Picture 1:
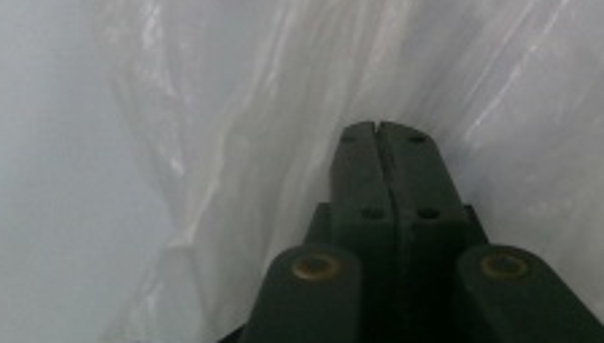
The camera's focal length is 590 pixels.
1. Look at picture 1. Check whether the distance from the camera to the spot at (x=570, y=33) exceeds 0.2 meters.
No.
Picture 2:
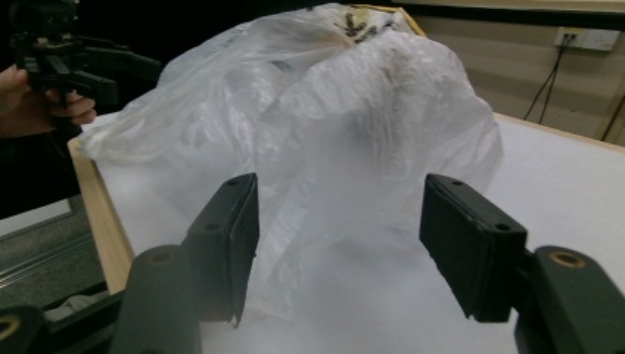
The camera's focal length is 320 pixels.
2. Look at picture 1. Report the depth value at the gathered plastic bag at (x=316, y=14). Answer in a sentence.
The gathered plastic bag at (x=316, y=14) sits about 0.119 meters away.
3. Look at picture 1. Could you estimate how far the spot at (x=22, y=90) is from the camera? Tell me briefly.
Around 0.136 meters.
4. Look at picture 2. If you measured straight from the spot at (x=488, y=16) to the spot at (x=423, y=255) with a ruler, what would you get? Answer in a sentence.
I get 1.113 meters.
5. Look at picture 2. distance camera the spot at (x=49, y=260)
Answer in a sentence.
The spot at (x=49, y=260) sits about 1.239 meters away.
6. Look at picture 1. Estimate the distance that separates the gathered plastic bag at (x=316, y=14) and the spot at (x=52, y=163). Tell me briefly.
roughly 0.068 meters
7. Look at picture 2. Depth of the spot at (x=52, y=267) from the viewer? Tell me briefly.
Roughly 1.204 meters.
